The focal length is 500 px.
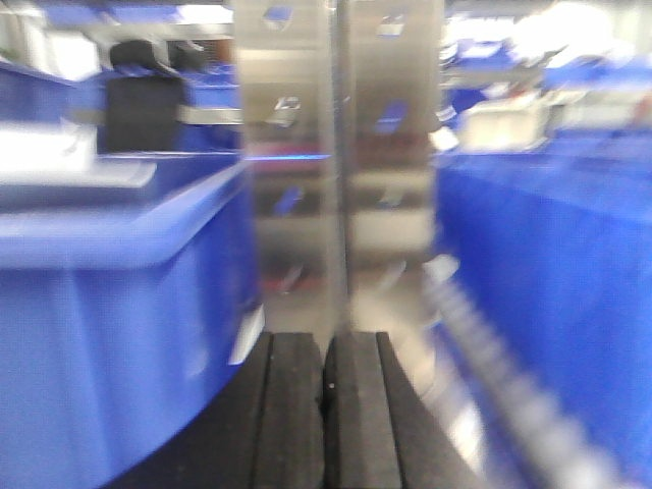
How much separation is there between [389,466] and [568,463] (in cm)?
31.0

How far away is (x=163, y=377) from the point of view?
26.1cm

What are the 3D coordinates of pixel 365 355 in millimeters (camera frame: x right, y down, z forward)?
(10, 26, 101)

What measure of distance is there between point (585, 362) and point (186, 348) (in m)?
0.25

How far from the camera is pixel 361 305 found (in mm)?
335

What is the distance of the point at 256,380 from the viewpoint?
94mm

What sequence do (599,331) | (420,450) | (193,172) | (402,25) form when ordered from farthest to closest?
(193,172) > (599,331) > (402,25) > (420,450)

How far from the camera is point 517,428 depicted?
14.44 inches

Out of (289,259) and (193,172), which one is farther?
(193,172)

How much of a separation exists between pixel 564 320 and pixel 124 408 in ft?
0.93

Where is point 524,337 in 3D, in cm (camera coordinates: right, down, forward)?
(16.8, 9.2, 40.9)

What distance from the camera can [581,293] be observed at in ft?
1.08

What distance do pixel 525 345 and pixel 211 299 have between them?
254 millimetres

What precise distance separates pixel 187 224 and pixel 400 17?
14.7 centimetres

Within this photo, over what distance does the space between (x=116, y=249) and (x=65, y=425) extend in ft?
0.35

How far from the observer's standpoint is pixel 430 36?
25.7cm

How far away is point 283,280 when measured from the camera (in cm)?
30.3

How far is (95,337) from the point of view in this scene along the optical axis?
0.790ft

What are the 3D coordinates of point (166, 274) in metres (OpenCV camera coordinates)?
(-0.073, 0.026, 0.256)

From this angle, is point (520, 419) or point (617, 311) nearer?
point (617, 311)

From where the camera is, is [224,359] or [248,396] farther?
[224,359]

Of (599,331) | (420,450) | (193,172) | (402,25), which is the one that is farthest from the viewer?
(193,172)

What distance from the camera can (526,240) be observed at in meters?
0.40
